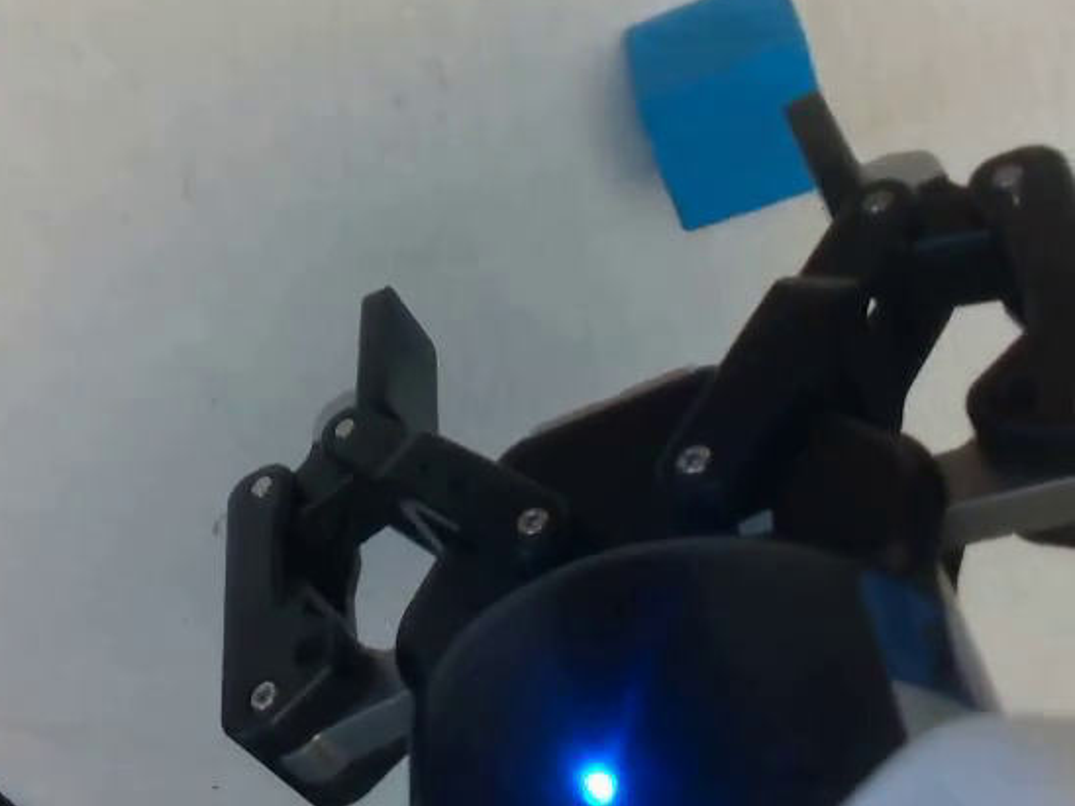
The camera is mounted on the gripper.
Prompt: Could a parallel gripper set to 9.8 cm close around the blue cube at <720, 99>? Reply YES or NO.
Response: YES

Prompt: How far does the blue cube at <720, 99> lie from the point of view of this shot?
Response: 338 mm from the camera.

